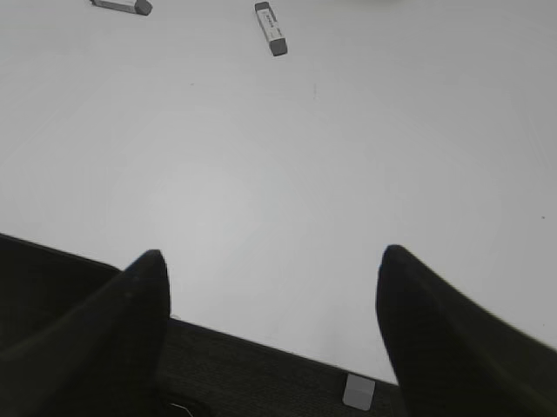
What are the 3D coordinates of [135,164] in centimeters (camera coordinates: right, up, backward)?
(-12.4, 2.4, -36.6)

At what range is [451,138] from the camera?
38.2cm

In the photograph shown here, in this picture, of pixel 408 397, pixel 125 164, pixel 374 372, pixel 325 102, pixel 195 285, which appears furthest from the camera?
pixel 325 102

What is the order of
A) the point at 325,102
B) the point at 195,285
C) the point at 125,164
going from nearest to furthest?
the point at 195,285 < the point at 125,164 < the point at 325,102

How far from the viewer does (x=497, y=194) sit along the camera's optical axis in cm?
35.7

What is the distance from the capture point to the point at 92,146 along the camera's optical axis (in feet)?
1.224

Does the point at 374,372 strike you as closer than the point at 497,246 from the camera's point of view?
Yes

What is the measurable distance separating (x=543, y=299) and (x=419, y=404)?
27.8 centimetres

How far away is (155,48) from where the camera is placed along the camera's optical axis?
426 mm

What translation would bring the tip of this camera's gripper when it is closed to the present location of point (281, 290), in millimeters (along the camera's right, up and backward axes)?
(2, -48, -197)

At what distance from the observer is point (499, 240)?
0.339m

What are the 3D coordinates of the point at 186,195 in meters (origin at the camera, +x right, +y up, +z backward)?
(-0.077, -0.003, -0.352)

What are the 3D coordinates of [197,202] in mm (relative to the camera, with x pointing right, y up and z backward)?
(-68, -8, -350)

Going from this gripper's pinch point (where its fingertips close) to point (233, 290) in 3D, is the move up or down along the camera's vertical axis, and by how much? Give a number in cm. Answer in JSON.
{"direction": "down", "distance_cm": 4.8}

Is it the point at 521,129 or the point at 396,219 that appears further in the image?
the point at 521,129

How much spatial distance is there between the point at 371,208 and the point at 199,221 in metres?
0.140

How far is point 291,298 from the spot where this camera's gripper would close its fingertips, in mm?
202

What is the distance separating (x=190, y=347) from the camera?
3.025 ft

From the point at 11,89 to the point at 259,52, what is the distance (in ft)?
0.770

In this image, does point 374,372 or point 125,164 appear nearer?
point 374,372

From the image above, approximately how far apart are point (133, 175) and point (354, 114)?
203 millimetres

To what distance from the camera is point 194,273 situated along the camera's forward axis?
32.3 centimetres

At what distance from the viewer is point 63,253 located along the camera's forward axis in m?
0.332

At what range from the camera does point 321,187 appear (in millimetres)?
358

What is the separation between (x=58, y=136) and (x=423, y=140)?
321 mm

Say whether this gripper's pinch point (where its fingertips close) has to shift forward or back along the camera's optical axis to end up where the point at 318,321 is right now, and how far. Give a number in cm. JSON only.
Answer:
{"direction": "forward", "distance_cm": 18.8}

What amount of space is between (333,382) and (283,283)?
0.670 m
